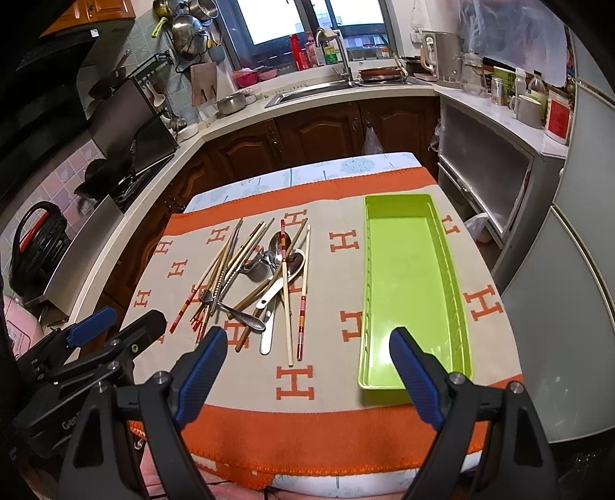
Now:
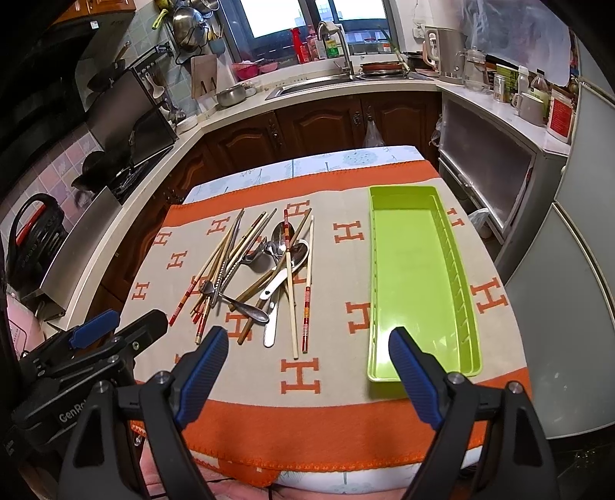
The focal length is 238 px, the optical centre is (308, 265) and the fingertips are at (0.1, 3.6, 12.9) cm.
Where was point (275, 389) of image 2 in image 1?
[271, 395]
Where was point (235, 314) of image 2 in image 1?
[233, 322]
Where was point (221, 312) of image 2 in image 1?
[219, 320]
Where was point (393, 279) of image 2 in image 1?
[387, 287]
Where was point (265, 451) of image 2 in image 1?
[261, 455]
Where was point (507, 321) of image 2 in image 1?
[501, 329]
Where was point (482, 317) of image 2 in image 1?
[476, 324]
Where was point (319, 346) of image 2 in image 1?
[313, 354]
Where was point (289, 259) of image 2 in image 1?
[285, 269]
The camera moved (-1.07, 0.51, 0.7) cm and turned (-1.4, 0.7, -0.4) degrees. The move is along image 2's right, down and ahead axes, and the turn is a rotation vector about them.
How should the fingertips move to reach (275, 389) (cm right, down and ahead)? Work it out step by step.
Same point in image 1: (271, 395)
Lens distortion: too large to triangulate
Estimated depth ≈ 25.2 cm
Right of the camera ≈ -3.9 cm
Down from the camera ≈ 14.7 cm
Offset = (right, down, depth) - fingertips = (-3.9, 14.7, 25.2) - (0.1, 3.6, 12.9) = (-4.0, 11.1, 12.3) cm
Between the fingers? no
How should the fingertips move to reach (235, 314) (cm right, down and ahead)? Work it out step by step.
Same point in image 1: (233, 322)
Lens distortion: small
Corrected for the turn = (233, 322) rotated by (1.4, -0.7, 0.4) degrees = (230, 316)
Disparity in x = 230 - 235 = -5 px, too small to triangulate
Estimated depth ≈ 33.3 cm
Right of the camera ≈ -10.9 cm
Down from the camera ≈ 7.2 cm
Offset = (right, down, depth) - fingertips = (-10.9, 7.2, 33.3) - (0.1, 3.6, 12.9) = (-11.0, 3.6, 20.4) cm
Between the fingers? no
